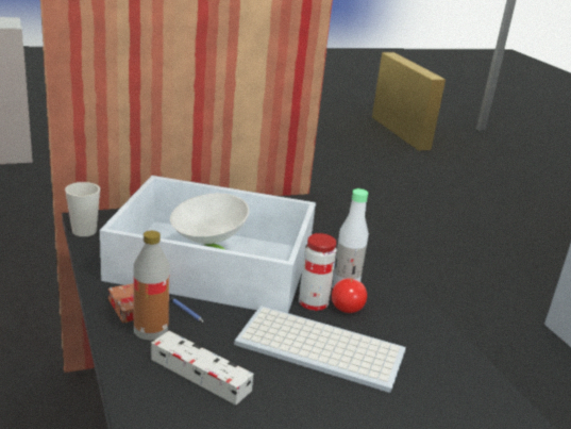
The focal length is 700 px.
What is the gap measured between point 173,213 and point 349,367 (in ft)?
1.723

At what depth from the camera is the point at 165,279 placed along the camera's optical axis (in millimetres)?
1256

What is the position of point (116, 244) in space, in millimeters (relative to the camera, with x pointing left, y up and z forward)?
(345, -61, 1415)

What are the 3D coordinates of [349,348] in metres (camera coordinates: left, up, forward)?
(-0.120, -0.252, 1.304)

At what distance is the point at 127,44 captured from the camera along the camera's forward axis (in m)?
1.721

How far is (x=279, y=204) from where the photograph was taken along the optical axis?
5.356 ft

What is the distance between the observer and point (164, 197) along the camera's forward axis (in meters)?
1.681

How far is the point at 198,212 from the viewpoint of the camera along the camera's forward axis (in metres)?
1.562

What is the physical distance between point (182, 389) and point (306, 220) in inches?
19.91

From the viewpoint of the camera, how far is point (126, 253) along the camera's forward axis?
1.420 m

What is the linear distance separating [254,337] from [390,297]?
357 millimetres

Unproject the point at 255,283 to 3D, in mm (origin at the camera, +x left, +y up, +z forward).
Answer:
(60, -139, 1393)

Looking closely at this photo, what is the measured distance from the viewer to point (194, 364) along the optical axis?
118.5 cm

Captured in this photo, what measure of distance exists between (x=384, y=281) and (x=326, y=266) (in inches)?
9.27

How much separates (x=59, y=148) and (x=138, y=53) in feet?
1.036

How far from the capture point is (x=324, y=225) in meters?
1.794

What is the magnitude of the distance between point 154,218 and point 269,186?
1.475 feet

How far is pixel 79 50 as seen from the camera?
1.686 meters
